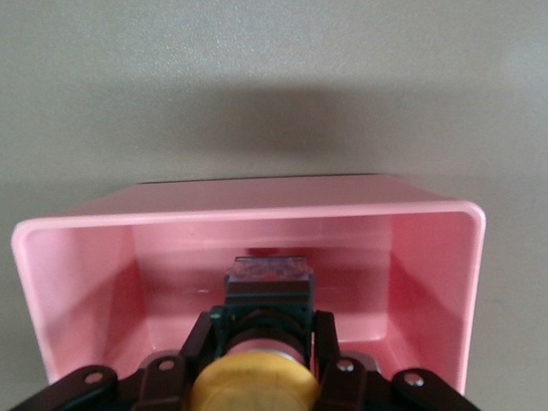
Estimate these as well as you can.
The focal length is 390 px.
Query: The pink box @ (442,283) closer than 95 mm to the lens?
1: Yes
2: No
Result: 2
Query: Not the pixel distance, the real one: how far is the pink box @ (442,283) from the yellow button @ (250,401)?
1: 482 mm
2: 267 mm
3: 148 mm
4: 82 mm
Result: 4
Query: what depth is the yellow button @ (250,401) at
1: 77 mm
2: 111 mm
Result: 2
Query: Work out how far point (265,80) is from the camera's viewpoint.
1: 375 mm
2: 81 mm
3: 809 mm
4: 174 mm
Result: 4
Query: Find the depth of point (82,150).
1: 430 mm
2: 280 mm
3: 182 mm
4: 661 mm
Result: 3
Query: How far is it from point (82,150) over to point (56,272)?
1: 71 mm
2: 152 mm
3: 223 mm
4: 104 mm
Result: 1
Query: Would you say point (56,272) is behind point (420,16), depth-wise, from the camera's view?
1: Yes
2: No
Result: 2
Query: Depth to point (50,364), please.
1: 213 mm
2: 344 mm
3: 81 mm
4: 132 mm
Result: 4
